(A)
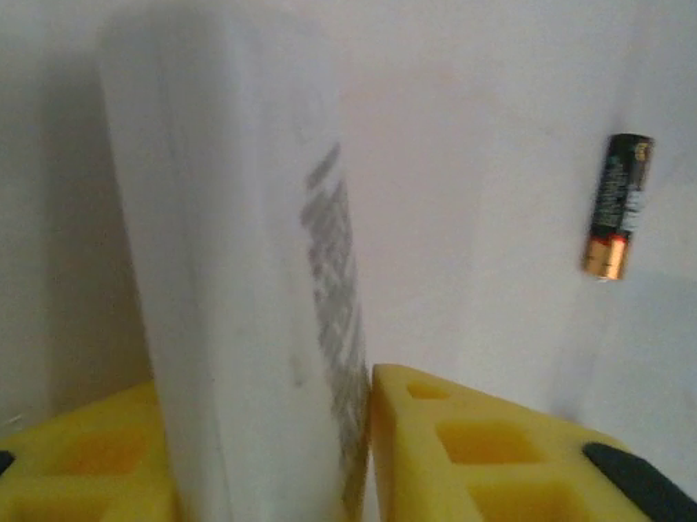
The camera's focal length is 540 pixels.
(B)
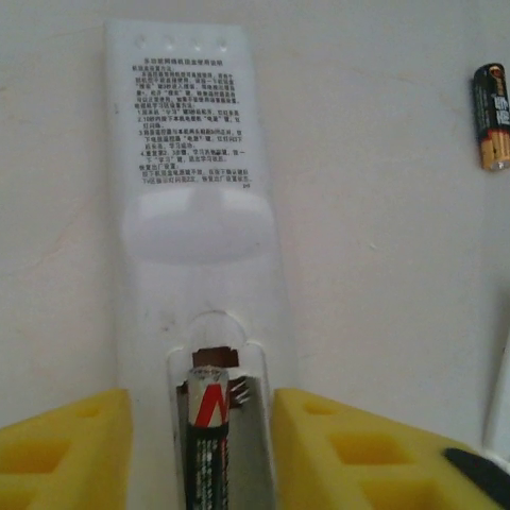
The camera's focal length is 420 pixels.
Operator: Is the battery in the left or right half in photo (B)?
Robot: Right.
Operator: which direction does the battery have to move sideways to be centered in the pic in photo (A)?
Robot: Left.
